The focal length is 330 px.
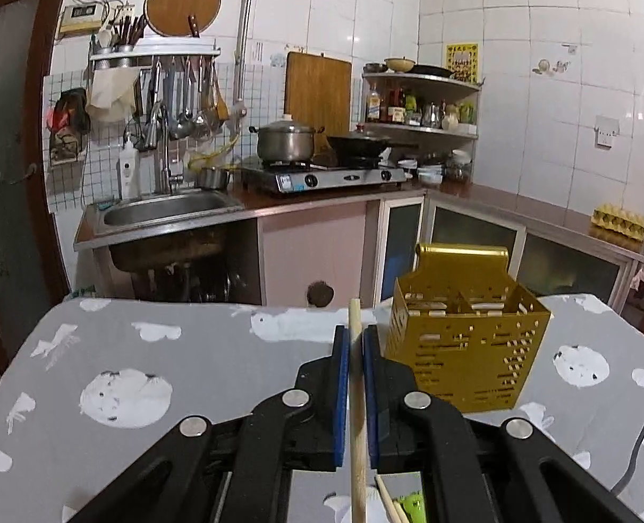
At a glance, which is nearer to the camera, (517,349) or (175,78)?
(517,349)

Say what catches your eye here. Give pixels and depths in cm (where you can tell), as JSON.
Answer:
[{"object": "yellow perforated utensil basket", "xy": [467, 348], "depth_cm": 27.3}, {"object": "pale wooden chopstick", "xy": [356, 475]}, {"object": "sink", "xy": [164, 209]}, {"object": "grey patterned tablecloth", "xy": [143, 353], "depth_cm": 37.1}]

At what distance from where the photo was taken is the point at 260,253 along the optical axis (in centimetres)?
114.4

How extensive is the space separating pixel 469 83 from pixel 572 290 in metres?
1.343

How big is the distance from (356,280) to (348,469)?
1.324m

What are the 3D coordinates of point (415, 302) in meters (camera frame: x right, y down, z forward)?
(0.100, 0.045, 0.340)

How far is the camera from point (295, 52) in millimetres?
1460

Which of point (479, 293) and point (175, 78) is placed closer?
point (479, 293)

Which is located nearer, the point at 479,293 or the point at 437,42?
the point at 479,293

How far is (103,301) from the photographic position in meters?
0.460

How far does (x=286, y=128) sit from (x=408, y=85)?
1008mm

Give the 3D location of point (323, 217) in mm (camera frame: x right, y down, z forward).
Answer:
(4, -174, 1296)

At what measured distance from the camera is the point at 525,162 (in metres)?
1.581

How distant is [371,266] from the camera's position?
1.537 meters

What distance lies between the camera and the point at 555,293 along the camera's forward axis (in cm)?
115.2

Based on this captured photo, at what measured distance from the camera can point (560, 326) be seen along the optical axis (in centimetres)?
43.9

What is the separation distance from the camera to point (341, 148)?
4.916ft

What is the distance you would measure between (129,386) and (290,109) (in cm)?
156.3
